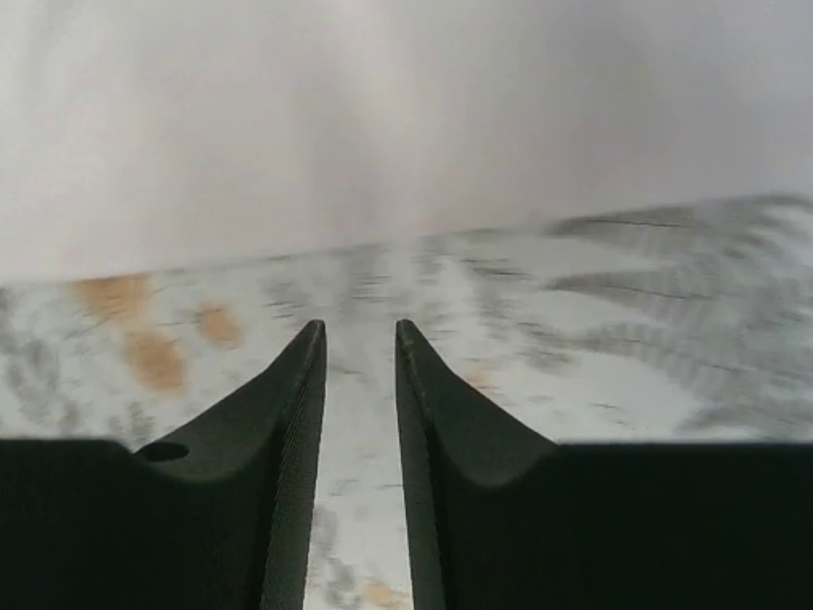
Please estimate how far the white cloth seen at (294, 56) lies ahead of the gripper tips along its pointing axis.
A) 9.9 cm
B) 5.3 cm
A) 9.9 cm
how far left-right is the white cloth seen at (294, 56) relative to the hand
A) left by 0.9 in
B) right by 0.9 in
A) left by 0.9 in
